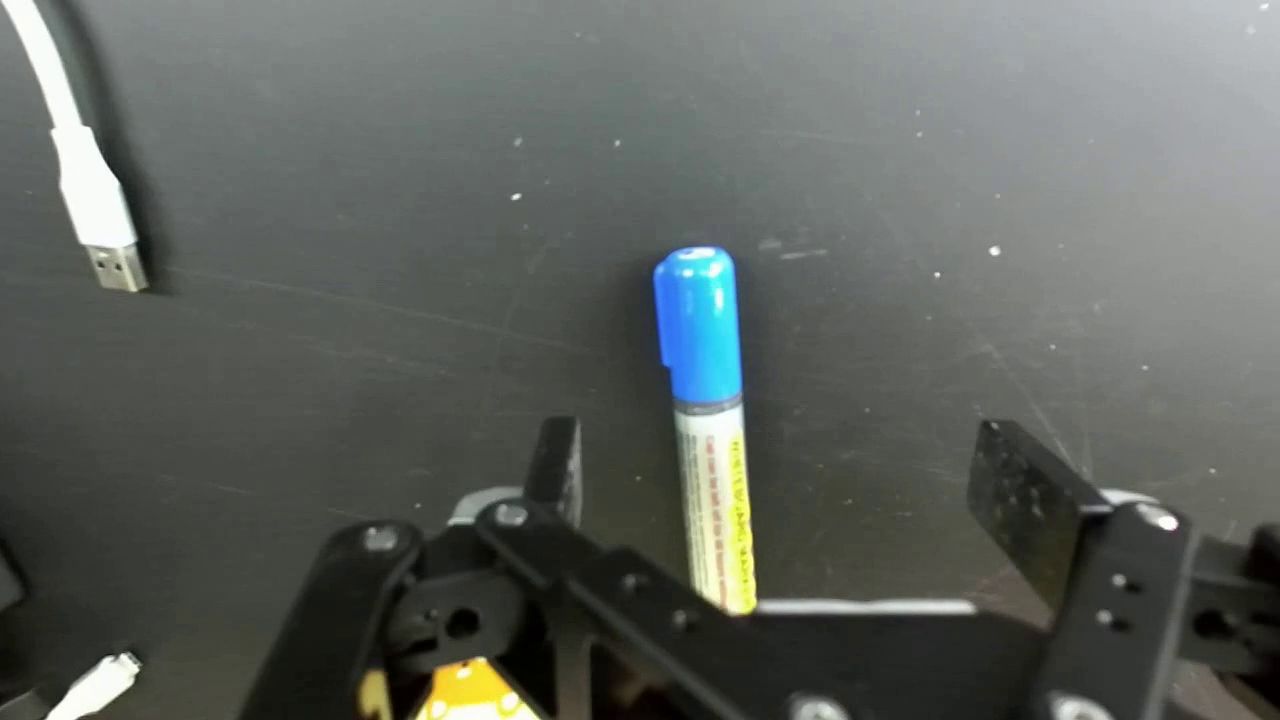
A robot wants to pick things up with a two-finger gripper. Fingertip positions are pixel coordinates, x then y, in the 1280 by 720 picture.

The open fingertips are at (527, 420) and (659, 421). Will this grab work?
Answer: No

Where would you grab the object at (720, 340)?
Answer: [[636, 434], [782, 421]]

